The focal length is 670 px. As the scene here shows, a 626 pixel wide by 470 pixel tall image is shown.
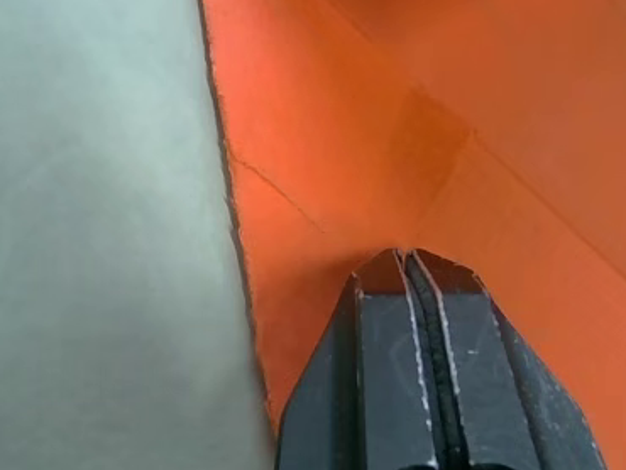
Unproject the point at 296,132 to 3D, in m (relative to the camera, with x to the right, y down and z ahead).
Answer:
(-0.002, -0.015, 0.100)

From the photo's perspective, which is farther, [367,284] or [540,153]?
[540,153]

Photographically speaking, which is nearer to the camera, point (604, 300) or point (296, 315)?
point (296, 315)

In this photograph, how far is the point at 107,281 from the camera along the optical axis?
3.36 inches

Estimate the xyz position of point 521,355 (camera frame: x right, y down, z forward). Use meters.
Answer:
(0.022, 0.013, 0.068)

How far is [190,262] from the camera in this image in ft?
0.298

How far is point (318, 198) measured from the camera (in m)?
0.099

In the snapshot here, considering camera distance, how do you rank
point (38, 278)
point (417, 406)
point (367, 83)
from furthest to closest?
point (367, 83)
point (38, 278)
point (417, 406)

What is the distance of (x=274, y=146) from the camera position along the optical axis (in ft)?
0.322

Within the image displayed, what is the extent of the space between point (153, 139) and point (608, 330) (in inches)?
3.23

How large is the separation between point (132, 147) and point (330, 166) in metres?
0.029

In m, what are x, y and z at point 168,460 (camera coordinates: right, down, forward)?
(-0.017, 0.027, 0.081)

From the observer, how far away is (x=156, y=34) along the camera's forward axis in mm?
101

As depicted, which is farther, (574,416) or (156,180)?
(156,180)

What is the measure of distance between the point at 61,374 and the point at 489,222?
7.0cm

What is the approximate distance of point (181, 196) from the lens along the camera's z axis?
0.094 m

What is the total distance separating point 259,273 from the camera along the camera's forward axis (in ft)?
0.302

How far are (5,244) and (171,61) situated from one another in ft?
0.119

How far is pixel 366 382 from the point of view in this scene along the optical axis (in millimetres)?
64

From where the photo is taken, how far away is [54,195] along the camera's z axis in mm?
86

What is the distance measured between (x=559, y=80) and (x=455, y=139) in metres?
0.025

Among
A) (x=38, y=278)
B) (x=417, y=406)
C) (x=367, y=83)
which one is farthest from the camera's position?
(x=367, y=83)
